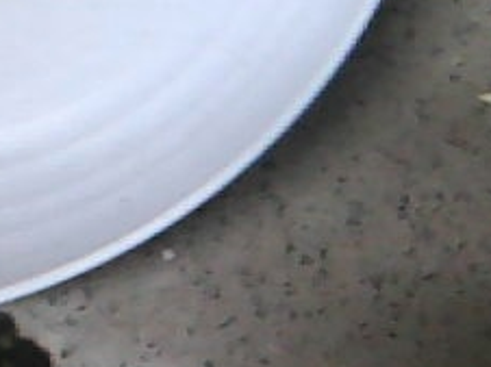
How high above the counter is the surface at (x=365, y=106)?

0.0 inches.

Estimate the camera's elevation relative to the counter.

9.2 inches.

